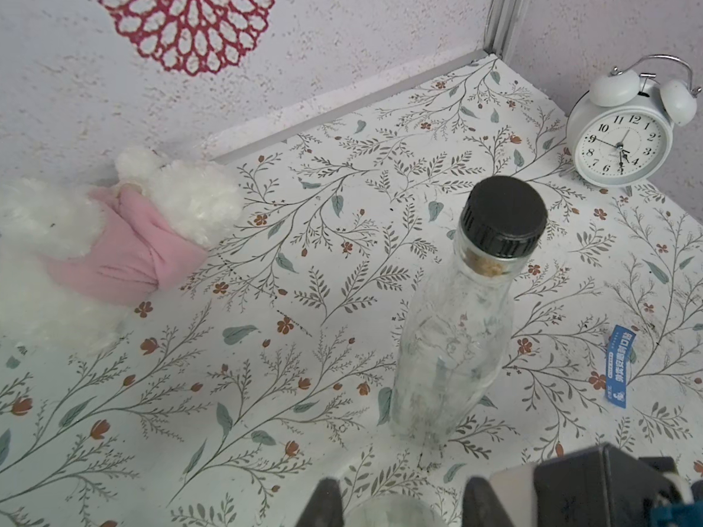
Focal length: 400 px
Point [63, 236] further away than point [576, 277]? Write 1 for yes and 0 for no. -> 0
Next: point [620, 84] or point [402, 133], which is closer to the camera? -> Point [620, 84].
how far away is point [0, 481] from the camera in this shot
A rough figure will do. -> Approximately 35 centimeters.
I need the actual distance from point [620, 84] to point [114, 403], not the on-screen one. A rough figure will do. -> Approximately 57 centimeters.
More than 80 centimeters between the camera and point [114, 403]? Write 1 for yes and 0 for no. -> 0
how far away is point [613, 389] from the camera in this shot
A rough figure will do. -> Approximately 34 centimeters.
